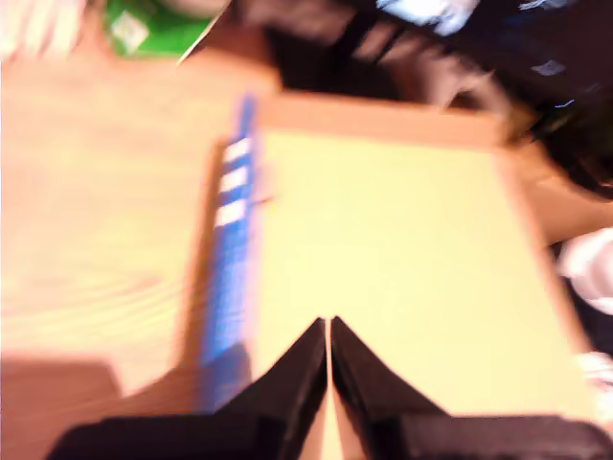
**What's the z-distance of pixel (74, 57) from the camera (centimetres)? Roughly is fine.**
36

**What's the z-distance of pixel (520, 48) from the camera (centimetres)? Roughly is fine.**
44

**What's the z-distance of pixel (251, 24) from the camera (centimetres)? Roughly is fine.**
51

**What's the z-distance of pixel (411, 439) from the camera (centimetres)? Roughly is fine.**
5

